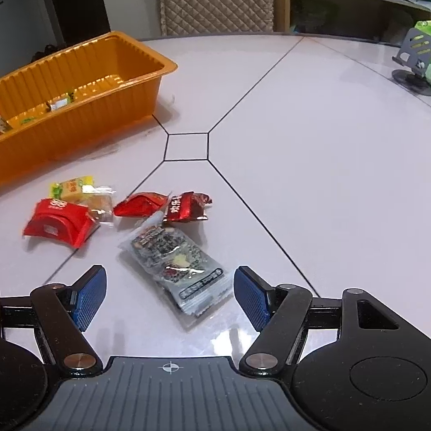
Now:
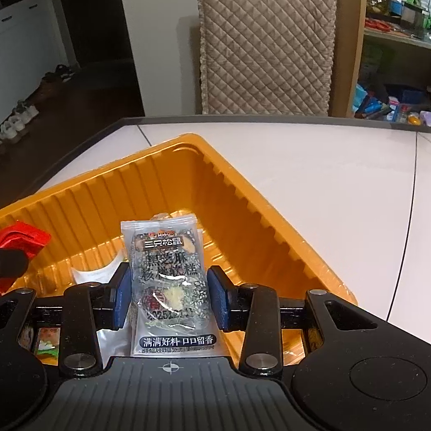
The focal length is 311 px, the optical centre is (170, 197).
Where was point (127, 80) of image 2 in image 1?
hidden
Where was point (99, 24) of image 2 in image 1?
[84, 5]
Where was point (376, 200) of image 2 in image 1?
[244, 64]
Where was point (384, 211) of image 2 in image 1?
[249, 68]
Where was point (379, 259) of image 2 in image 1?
[235, 86]
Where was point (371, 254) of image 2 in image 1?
[230, 84]
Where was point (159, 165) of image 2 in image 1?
[97, 48]
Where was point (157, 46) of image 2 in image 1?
[129, 15]
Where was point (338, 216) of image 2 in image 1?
[211, 71]
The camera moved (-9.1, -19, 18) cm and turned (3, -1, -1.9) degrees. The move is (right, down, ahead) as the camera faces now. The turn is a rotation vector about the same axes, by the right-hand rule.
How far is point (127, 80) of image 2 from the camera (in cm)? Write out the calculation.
In image 1: hidden, so can't triangulate
Estimated depth ≈ 239.9 cm
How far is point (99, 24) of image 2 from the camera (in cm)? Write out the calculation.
In image 1: (84, 5)
Lens distortion: too large to triangulate
Estimated depth ≈ 250.7 cm
